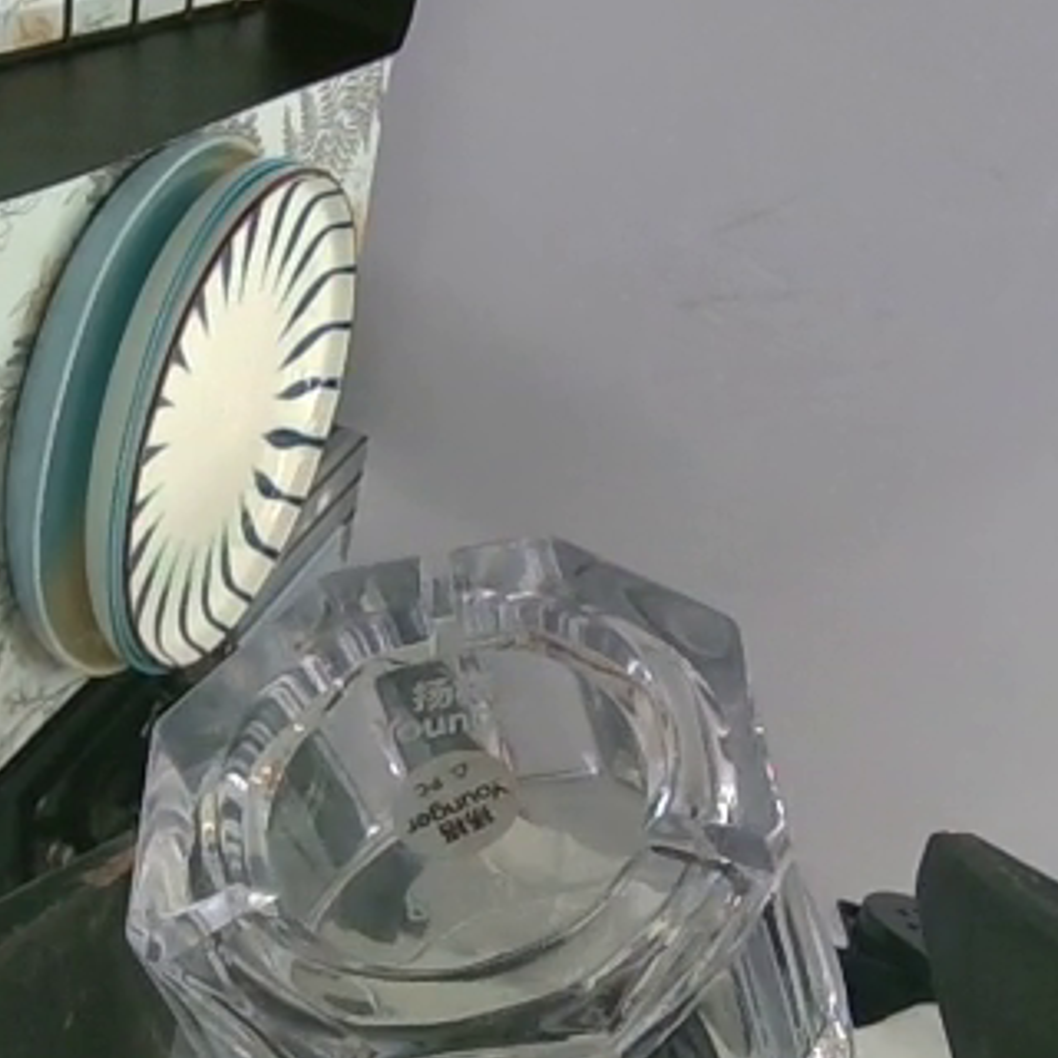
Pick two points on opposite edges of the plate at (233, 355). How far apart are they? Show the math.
Real size: about 19.1 cm
Edges: (140, 667), (290, 166)
Size in the image = sqrt((290 - 140)^2 + (667 - 166)^2) = 523 px
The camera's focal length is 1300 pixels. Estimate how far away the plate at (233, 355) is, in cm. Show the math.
Distance from the camera = focal length * real size / size in the image = 1300 * 19.1 / 523 = 47.5 cm
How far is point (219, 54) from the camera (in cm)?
35.9
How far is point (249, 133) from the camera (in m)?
0.504
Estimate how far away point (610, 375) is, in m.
0.765
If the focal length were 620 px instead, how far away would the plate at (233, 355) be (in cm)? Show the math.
Distance from the camera = focal length * real size / size in the image = 620 * 19.1 / 523 = 22.6 cm
